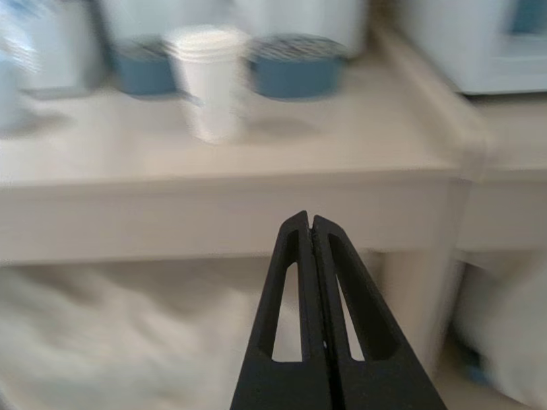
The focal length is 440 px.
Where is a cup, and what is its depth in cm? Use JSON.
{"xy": [207, 48], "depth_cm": 40.4}
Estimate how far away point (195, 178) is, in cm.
41.6
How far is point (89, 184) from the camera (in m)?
0.420
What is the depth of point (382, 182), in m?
0.419
